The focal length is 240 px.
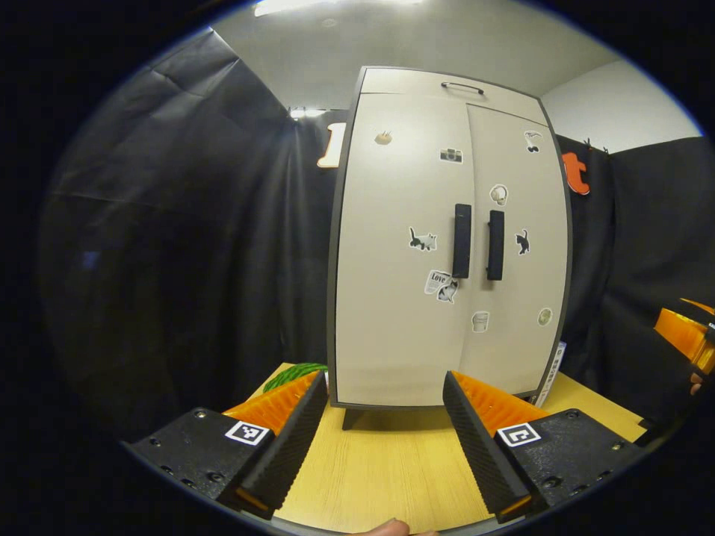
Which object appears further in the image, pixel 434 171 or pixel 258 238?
pixel 258 238

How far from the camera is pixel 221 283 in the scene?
2.355ft

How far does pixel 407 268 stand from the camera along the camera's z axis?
1.309ft

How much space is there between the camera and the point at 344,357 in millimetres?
420

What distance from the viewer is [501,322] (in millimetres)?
399

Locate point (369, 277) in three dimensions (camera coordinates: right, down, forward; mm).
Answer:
(20, 18, 410)

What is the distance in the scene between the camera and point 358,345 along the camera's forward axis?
41.5 cm

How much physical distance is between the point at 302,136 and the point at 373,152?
0.852 metres

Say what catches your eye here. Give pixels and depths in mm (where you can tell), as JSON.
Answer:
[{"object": "wooden table", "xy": [388, 463]}, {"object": "shoe cabinet", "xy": [448, 246], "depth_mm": 388}]

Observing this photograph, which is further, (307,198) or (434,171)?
(307,198)

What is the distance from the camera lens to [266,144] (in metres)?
0.841

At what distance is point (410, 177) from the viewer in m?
0.396

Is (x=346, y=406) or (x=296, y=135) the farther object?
(x=296, y=135)

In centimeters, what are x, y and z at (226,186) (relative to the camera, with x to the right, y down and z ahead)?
(-44.4, -30.4, 66.9)

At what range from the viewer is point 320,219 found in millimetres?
1046

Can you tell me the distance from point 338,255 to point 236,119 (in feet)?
2.293

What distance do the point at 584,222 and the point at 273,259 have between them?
5.150 feet

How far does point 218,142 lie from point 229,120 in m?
0.107
